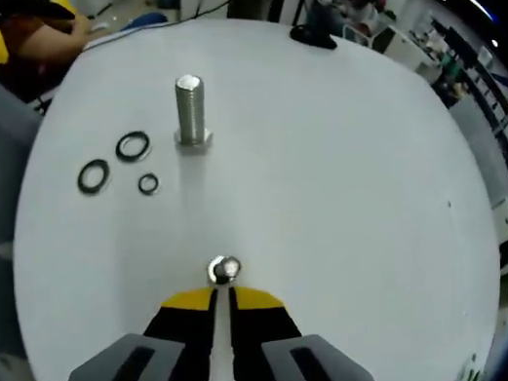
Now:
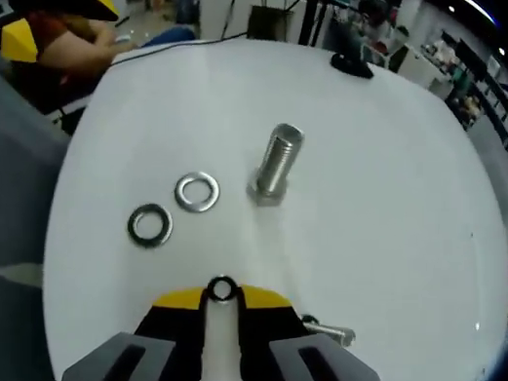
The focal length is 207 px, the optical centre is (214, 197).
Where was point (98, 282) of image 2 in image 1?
[58, 230]
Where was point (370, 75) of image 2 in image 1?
[333, 46]
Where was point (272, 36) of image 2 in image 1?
[249, 17]
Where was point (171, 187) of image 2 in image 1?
[118, 146]
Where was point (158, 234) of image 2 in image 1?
[104, 184]
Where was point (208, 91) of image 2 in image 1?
[161, 66]
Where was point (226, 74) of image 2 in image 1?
[181, 51]
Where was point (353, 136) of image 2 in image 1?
[301, 97]
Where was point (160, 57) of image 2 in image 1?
[125, 41]
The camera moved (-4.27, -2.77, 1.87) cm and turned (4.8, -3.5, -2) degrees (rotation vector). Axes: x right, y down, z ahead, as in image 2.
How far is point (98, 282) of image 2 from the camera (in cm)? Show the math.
In image 1: (58, 230)
Lens distortion: too large to triangulate
Depth ≈ 13.1 cm
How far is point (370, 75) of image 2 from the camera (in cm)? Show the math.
In image 1: (333, 46)
Lens distortion: too large to triangulate
Depth ≈ 27.5 cm
